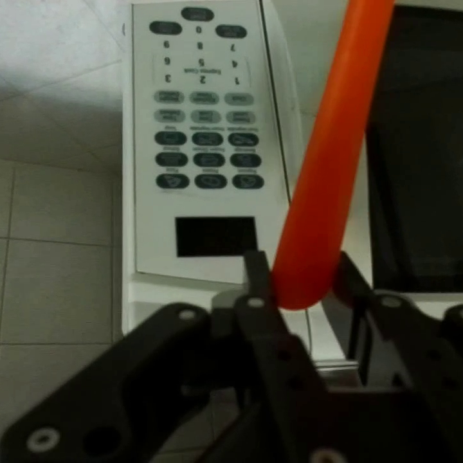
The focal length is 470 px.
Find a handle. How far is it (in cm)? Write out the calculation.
Location: (329, 160)
Opposite edges: (307, 146), (359, 159)
Size in the image = √((359 - 307)² + (159 - 146)²) = 54 px
Actual size ≈ 1.7 cm
Distance from the camera = focal length × actual size / size in the image = 470 × 1.7 / 54 = 14.8 cm
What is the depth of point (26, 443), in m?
0.08
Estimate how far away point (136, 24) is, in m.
0.26
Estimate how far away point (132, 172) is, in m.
0.23
